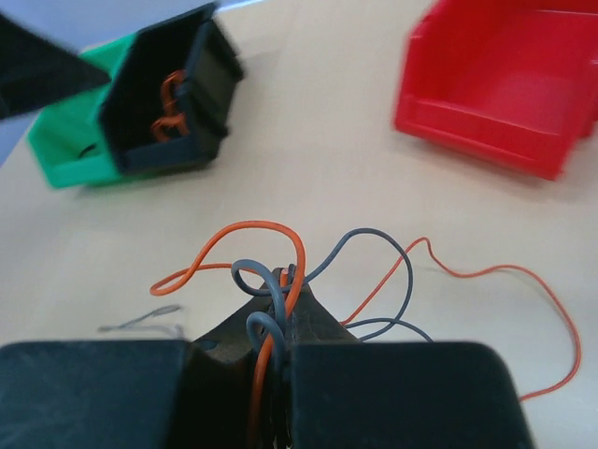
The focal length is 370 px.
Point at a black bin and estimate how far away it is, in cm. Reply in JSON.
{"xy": [152, 51], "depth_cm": 44.8}
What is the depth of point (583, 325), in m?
0.202
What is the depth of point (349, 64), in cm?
38.0
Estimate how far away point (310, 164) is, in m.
0.339
